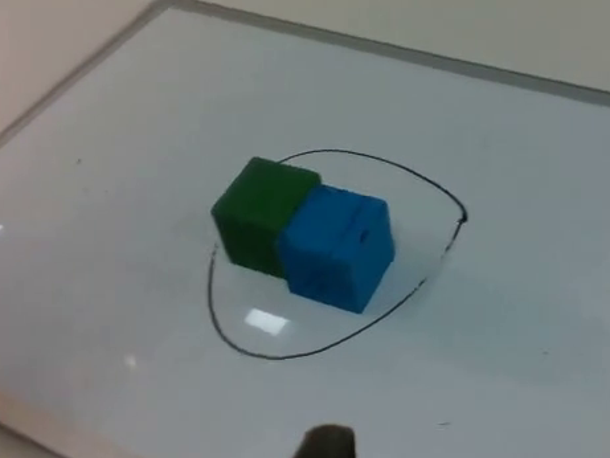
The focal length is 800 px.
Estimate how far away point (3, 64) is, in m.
0.698
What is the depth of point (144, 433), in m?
0.442
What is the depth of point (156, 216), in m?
0.554
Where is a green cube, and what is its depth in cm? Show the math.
Pixel: (253, 211)
Endpoints: (238, 263), (279, 163)
Span in the image = sqrt((279 - 238)^2 + (263 - 163)^2) = 108 px
Physical span ≈ 6.8 cm
Distance = focal length * physical span / span in the image = 800 * 6.8 / 108 = 50.4 cm
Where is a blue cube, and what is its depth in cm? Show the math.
Pixel: (335, 250)
Endpoints: (318, 301), (352, 192)
Span in the image = sqrt((352 - 318)^2 + (301 - 192)^2) = 114 px
Physical span ≈ 6.8 cm
Distance = focal length * physical span / span in the image = 800 * 6.8 / 114 = 47.7 cm
